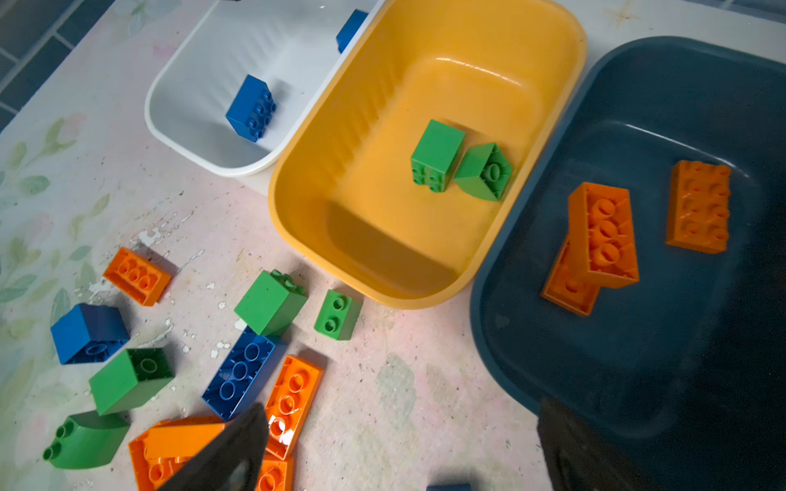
### Give me the direct distance from the small four-stud blue brick near (252,108) to the green brick near (135,374).
24.5 cm.

### Estimate depth: the green brick near (135,374).
22.3 cm.

### Okay, and how long is the small four-stud blue brick near (252,108)?
5.7 cm.

### I want to know how far the yellow tub near (479,65) is from the orange brick near (697,230).
21.8 cm.

